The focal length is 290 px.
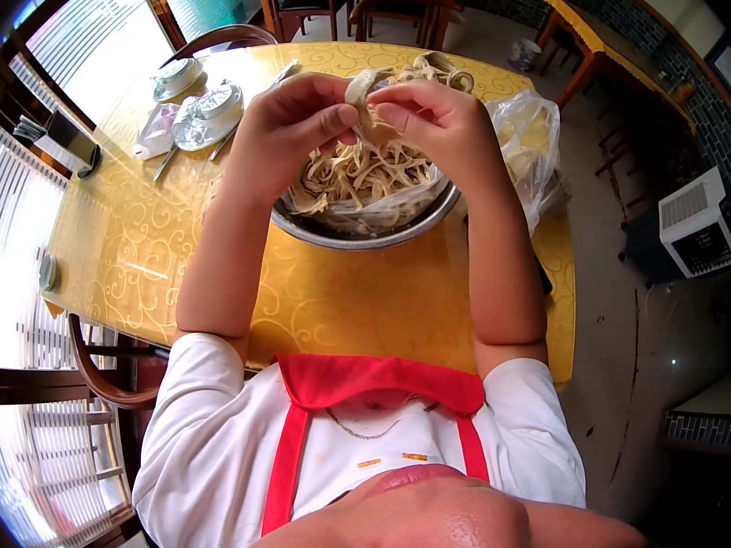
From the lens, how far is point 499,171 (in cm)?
19.6

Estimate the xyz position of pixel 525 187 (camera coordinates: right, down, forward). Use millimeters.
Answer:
(246, -134, 376)

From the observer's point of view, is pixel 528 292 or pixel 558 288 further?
pixel 558 288

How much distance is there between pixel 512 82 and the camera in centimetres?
47.1

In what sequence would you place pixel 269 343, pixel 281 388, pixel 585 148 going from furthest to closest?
pixel 585 148 → pixel 269 343 → pixel 281 388

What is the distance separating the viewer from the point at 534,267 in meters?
0.258

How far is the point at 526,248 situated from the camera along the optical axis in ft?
0.790

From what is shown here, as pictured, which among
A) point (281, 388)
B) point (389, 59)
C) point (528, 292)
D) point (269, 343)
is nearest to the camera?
point (281, 388)

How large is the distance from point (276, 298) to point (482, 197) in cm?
28.8

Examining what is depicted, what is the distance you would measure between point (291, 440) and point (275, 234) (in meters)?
0.294

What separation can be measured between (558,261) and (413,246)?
248 millimetres

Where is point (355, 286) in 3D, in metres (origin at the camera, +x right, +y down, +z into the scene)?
(-0.013, 0.016, 0.381)

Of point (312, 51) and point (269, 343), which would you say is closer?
point (269, 343)

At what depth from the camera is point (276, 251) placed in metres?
0.395

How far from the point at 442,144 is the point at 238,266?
199mm

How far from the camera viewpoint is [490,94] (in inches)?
18.22

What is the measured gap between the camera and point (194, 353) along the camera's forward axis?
0.775 ft

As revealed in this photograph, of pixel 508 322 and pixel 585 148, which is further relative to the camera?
pixel 585 148

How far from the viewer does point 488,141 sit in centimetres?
18.2

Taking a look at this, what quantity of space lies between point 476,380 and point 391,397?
3.98 inches

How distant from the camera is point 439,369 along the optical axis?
0.300 meters

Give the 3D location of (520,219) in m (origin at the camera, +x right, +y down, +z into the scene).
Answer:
(0.140, -0.050, 0.228)

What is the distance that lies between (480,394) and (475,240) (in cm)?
15.8
